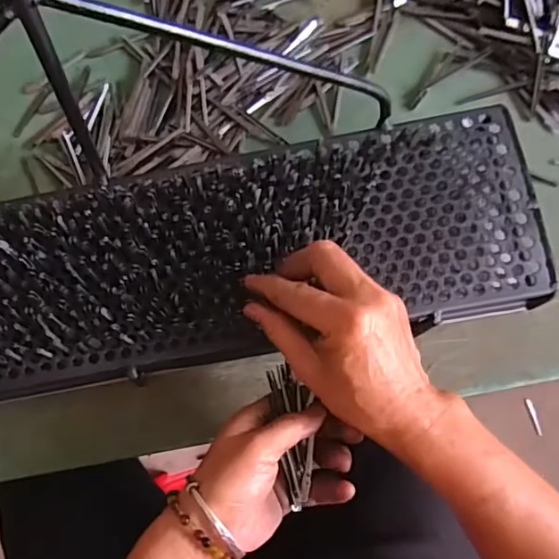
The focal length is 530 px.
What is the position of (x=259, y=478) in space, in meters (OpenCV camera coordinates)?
(-0.012, 0.119, 0.305)

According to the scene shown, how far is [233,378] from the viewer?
429 millimetres

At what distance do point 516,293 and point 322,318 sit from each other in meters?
0.167

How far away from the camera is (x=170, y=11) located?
51.8cm

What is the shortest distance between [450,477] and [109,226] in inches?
10.55

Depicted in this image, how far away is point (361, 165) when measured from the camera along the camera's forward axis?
0.412 meters

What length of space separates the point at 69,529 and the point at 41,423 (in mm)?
127

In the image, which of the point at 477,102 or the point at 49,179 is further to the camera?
the point at 477,102

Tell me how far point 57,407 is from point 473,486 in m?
0.309

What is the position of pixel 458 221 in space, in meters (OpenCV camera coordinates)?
(0.121, -0.035, 0.414)

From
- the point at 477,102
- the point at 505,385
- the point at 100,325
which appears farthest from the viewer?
the point at 477,102

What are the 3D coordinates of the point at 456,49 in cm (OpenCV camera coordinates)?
(14.3, -18.8, 52.9)

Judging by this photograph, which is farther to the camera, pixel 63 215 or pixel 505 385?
pixel 505 385

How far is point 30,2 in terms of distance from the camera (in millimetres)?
251

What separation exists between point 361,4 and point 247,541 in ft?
1.527

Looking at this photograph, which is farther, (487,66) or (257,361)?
(487,66)

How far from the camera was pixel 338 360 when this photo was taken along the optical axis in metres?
0.305

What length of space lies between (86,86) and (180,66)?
0.088 metres

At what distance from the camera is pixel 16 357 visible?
13.72 inches

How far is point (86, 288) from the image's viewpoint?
1.173 feet

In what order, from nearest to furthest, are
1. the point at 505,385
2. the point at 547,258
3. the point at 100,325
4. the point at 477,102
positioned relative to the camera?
the point at 100,325
the point at 547,258
the point at 505,385
the point at 477,102

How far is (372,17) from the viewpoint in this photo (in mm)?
533

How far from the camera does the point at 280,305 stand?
1.085 feet
